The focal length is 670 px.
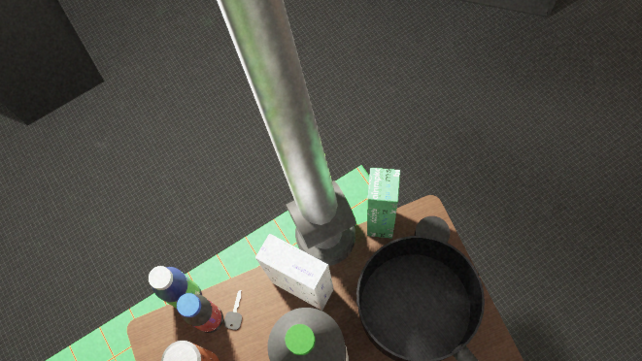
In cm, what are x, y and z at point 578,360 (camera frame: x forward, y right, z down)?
(160.0, 60.0, 42.0)

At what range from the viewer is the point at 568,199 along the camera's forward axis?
172.9 centimetres

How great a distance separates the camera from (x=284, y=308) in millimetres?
1013

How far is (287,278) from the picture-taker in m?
0.88

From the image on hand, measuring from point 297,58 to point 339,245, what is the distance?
435mm

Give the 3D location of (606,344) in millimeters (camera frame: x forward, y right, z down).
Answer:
(1608, 668, 385)

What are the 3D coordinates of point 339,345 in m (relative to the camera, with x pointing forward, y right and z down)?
(0.753, 0.020, 0.185)

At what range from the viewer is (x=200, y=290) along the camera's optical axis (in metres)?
1.02

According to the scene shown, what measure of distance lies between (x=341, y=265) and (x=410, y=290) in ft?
0.36

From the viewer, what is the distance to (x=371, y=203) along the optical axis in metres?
0.88

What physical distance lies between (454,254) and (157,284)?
0.41 metres

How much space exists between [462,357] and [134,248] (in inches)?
43.44

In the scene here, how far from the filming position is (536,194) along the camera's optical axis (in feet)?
5.70

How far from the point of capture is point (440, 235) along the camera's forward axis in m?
1.00

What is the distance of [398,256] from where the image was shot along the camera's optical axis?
1.02m

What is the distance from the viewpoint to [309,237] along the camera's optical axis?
35.26 inches
